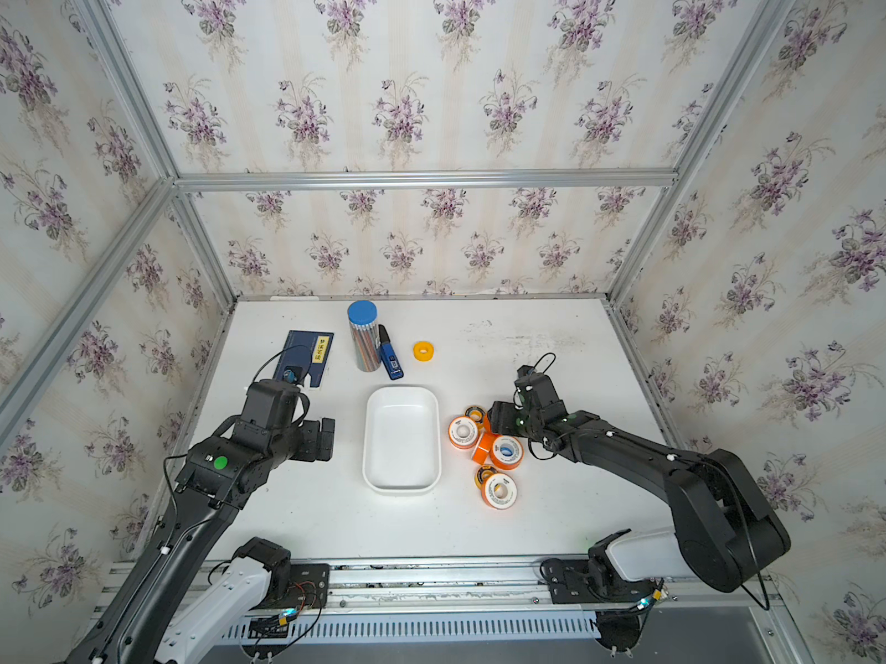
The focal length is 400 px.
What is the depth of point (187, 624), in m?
0.503
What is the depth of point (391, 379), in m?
1.043
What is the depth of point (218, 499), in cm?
44.3
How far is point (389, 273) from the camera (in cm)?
121.6
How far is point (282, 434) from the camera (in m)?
0.588
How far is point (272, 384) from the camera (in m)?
0.555
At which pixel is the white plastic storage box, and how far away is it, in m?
(402, 442), 0.928 m
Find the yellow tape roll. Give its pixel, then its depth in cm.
(423, 351), 110.3 cm
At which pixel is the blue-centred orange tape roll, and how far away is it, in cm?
(506, 451), 91.1 cm
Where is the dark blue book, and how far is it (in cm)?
(318, 342), 111.3 cm
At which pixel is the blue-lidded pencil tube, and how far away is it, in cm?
(363, 314), 93.6 cm
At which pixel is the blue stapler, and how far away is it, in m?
(392, 364), 1.031 m
